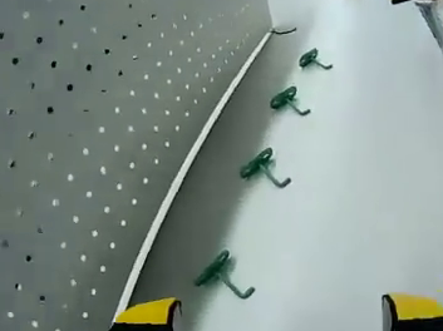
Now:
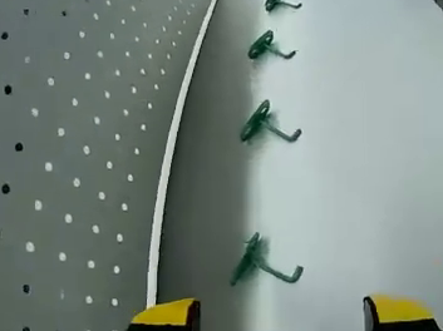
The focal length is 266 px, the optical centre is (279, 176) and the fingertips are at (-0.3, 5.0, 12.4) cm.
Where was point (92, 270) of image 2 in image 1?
[82, 263]
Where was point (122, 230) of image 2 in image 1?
[116, 240]
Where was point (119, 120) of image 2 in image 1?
[136, 151]
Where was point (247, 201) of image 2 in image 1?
[229, 227]
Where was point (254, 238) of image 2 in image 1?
[223, 254]
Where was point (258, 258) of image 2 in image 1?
[222, 273]
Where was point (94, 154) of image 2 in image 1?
[108, 176]
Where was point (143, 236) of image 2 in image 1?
[132, 248]
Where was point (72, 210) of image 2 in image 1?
[79, 213]
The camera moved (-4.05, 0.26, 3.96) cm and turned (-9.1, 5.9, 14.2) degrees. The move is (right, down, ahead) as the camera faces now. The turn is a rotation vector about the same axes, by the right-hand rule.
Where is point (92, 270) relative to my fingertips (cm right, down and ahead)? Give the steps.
Match in image 1: (82, 263)
Lens distortion: too large to triangulate
Depth ≈ 14.3 cm
Right of the camera ≈ -13.1 cm
Down from the camera ≈ 6.5 cm
From the fingertips = (right, down, depth) - fingertips = (-13.1, 6.5, 14.3) - (-0.3, 5.0, 12.4) = (-12.8, 1.5, 1.9) cm
Between the fingers? no
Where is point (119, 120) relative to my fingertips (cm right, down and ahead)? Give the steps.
Match in image 1: (136, 151)
Lens distortion: too large to triangulate
Depth ≈ 19.0 cm
Right of the camera ≈ -13.4 cm
Down from the camera ≈ -4.7 cm
From the fingertips = (right, down, depth) - fingertips = (-13.4, -4.7, 19.0) - (-0.3, 5.0, 12.4) = (-13.1, -9.7, 6.6) cm
Between the fingers? no
